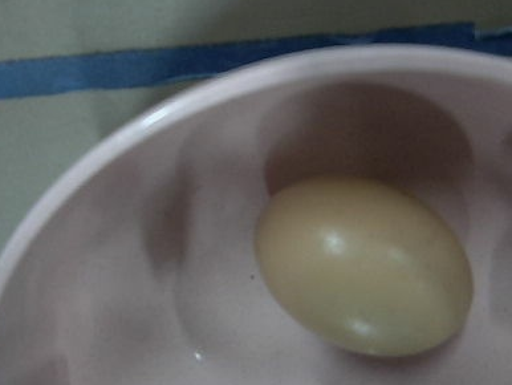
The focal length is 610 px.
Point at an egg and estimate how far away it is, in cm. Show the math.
Position in the image: (358, 260)
Edges: (258, 221), (468, 310)
Apparent span = √((468 − 258)² + (310 − 221)²) = 228 px
Physical span ≈ 5.6 cm
Distance from the camera = focal length × physical span ÷ apparent span = 610 × 5.6 ÷ 228 = 15.0 cm
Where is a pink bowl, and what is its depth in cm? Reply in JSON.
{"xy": [125, 298], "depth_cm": 16.3}
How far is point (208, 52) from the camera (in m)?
0.16
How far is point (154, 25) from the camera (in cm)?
15.6
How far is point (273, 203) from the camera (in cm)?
15.2
